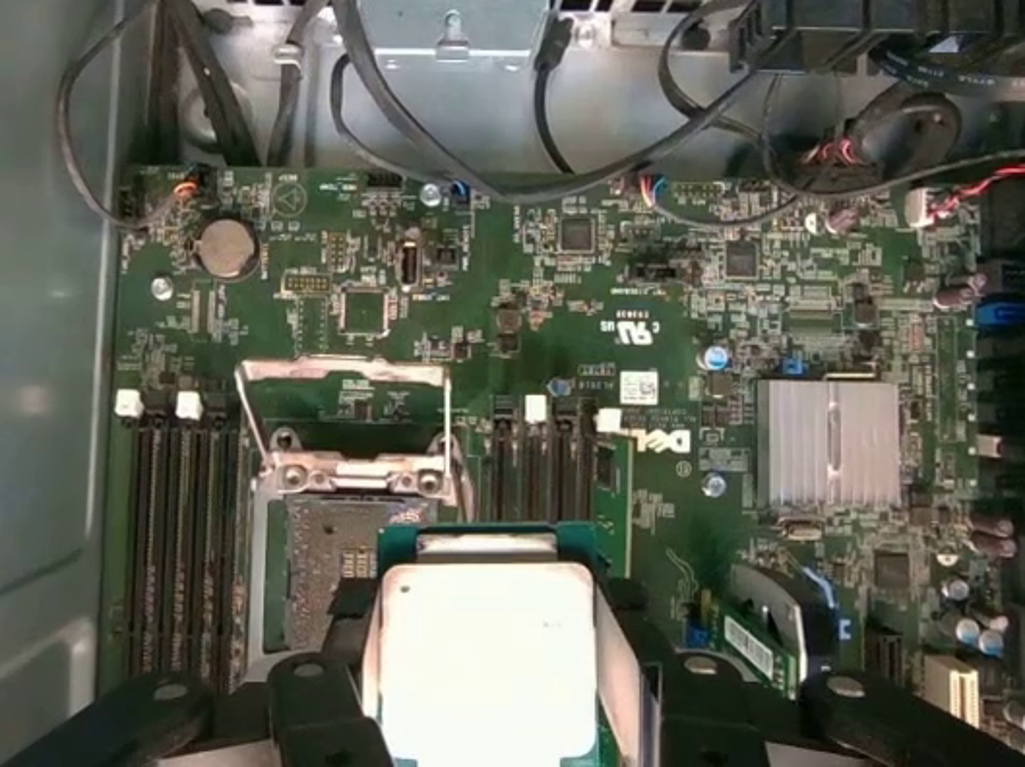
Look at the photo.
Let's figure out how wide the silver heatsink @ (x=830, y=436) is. Approximately 47 millimetres
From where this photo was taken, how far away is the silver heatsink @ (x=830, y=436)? Approximately 256 millimetres
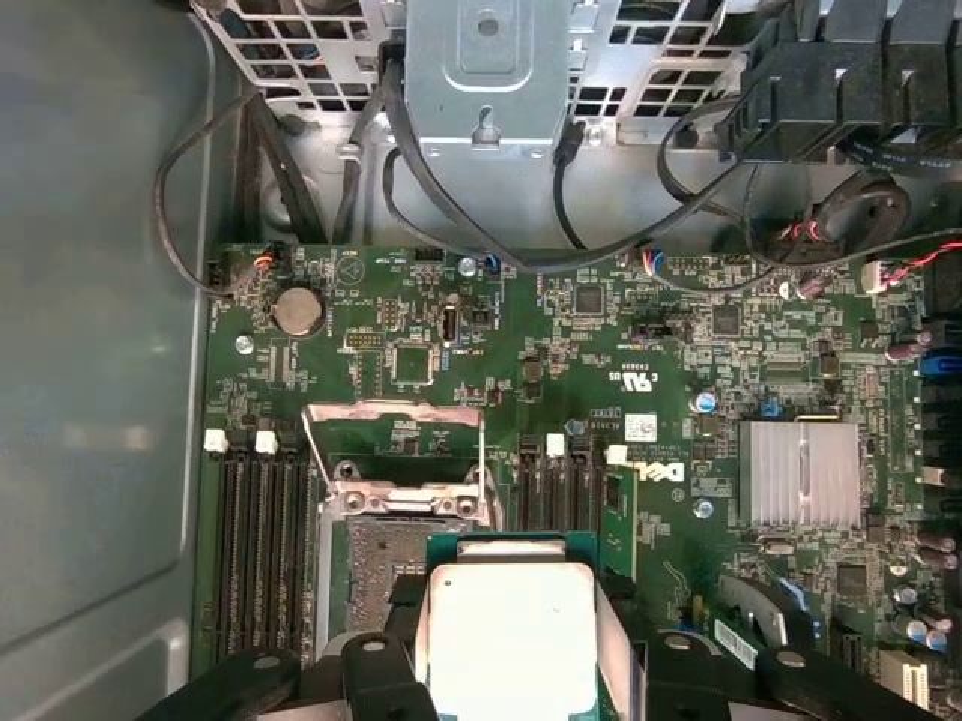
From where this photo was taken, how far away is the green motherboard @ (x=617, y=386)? Approximately 251 millimetres
